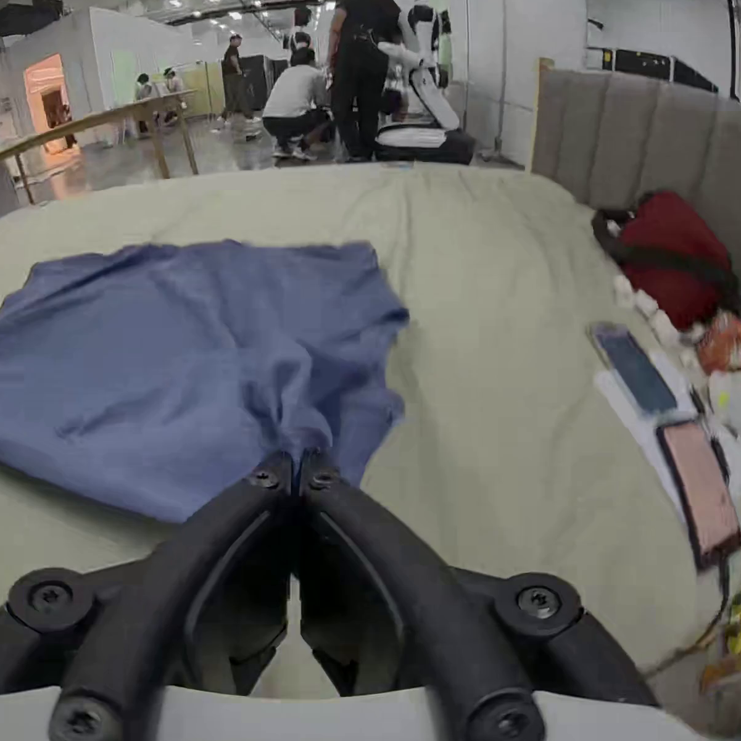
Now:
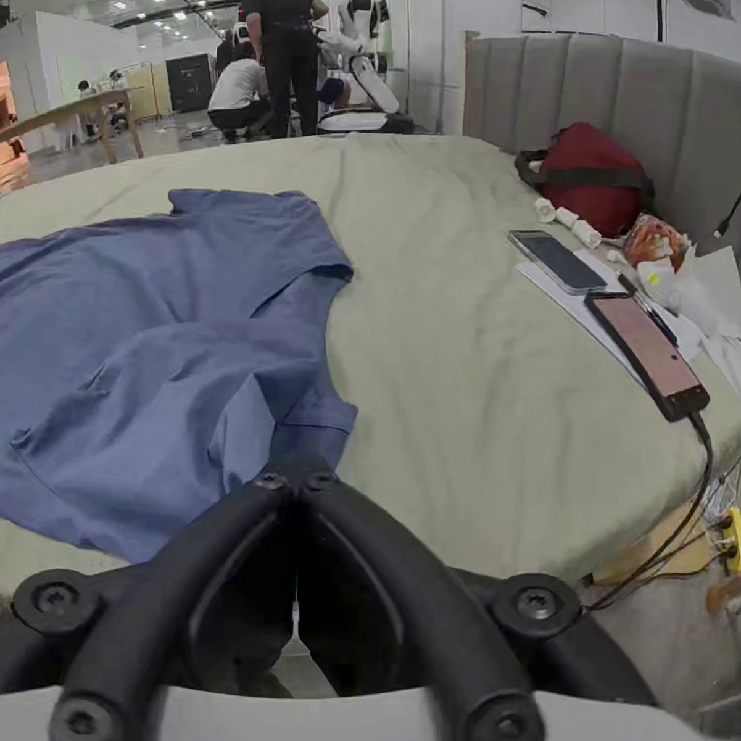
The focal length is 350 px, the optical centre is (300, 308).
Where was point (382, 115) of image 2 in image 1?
[442, 131]
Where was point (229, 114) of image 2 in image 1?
[284, 122]
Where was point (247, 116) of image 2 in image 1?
[303, 125]
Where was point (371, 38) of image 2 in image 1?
[432, 51]
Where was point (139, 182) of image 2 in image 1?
[197, 206]
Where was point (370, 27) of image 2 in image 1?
[432, 39]
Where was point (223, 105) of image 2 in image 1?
[279, 112]
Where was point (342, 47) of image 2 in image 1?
[403, 59]
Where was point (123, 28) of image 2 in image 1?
[178, 26]
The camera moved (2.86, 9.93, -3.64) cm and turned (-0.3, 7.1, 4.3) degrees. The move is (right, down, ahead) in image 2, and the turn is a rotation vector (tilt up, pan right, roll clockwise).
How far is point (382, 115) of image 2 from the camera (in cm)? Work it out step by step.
Match in image 1: (442, 131)
Lens distortion: too large to triangulate
Depth: about 221.7 cm
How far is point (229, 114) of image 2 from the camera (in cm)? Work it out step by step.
Match in image 1: (284, 122)
Lens distortion: too large to triangulate
Depth: about 254.3 cm
